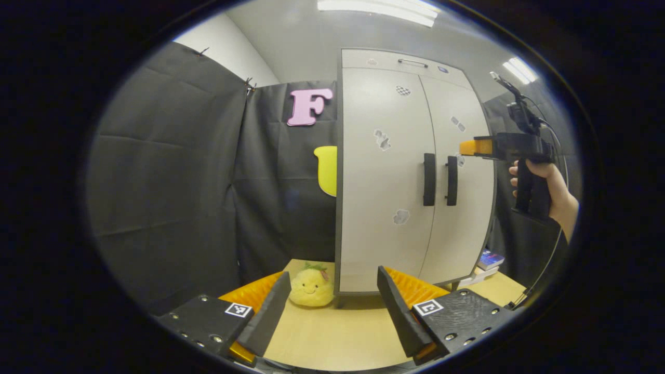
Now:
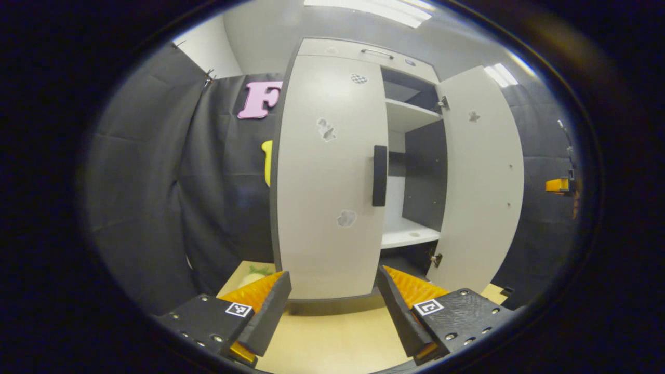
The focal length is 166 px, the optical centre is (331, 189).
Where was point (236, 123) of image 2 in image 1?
[287, 130]
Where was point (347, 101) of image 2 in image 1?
[397, 112]
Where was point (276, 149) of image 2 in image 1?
[340, 158]
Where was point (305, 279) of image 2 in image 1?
[360, 273]
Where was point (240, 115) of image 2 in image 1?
[289, 122]
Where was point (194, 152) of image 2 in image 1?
[246, 158]
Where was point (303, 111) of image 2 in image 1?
[361, 124]
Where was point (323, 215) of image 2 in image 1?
[381, 215]
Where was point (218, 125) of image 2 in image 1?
[269, 132]
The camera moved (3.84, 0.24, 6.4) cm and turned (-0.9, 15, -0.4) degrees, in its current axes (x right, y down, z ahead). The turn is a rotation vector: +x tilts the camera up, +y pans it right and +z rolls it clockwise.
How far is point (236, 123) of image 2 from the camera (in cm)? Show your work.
Match in image 1: (287, 130)
Lens distortion: too large to triangulate
Depth by eye ≈ 77.1 cm
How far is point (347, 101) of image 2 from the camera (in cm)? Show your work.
Match in image 1: (397, 112)
Lens distortion: too large to triangulate
Depth by eye ≈ 36.2 cm
